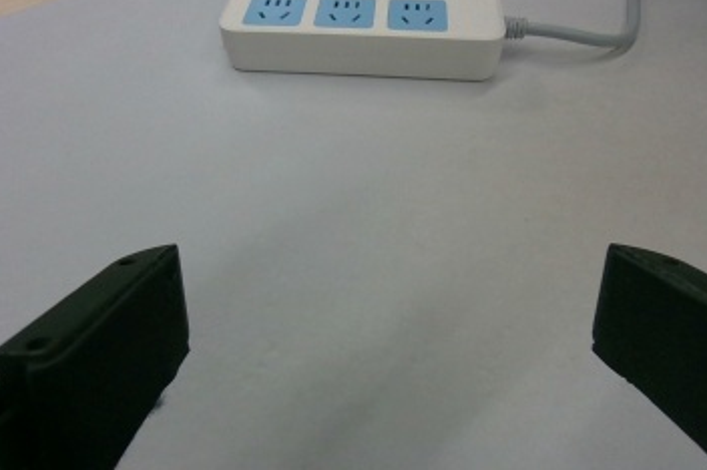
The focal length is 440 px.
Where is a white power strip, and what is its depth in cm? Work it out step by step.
Position in the image: (386, 33)
Endpoints: (221, 34), (505, 34)
Apparent size = 505 − 221 = 284 px
Real size ≈ 16.4 cm
Depth = focal length × real size / apparent size = 440 × 16.4 / 284 = 25.4 cm
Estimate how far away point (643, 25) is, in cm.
30.3
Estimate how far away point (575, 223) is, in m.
0.206
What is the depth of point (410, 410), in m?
0.158
